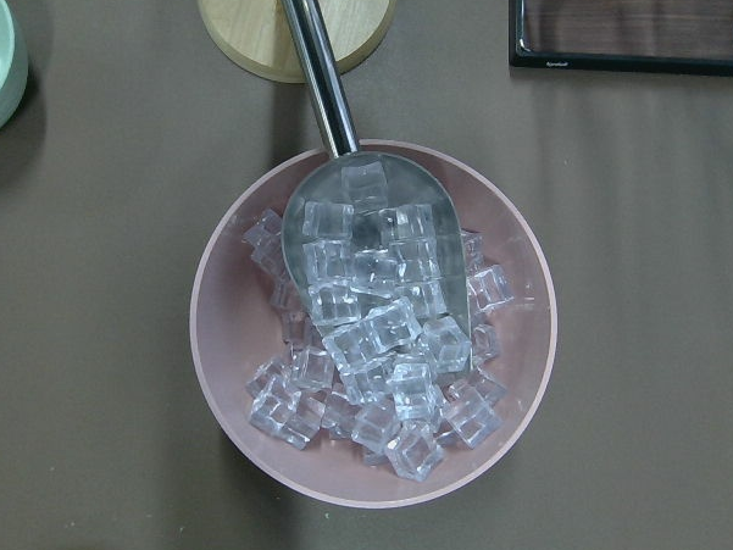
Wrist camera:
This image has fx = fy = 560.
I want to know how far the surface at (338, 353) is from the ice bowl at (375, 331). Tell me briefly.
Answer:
Around 0.024 meters, point to point.
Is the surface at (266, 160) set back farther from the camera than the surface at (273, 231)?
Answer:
Yes
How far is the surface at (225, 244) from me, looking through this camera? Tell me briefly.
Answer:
Roughly 0.320 meters.
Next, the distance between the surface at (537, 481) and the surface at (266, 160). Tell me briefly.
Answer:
My estimate is 0.299 meters.
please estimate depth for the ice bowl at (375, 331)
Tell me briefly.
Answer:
I'd say 0.314 meters.
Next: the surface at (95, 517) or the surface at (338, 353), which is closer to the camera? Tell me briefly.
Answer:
The surface at (338, 353), I think.
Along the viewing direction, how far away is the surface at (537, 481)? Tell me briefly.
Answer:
Roughly 0.394 meters.
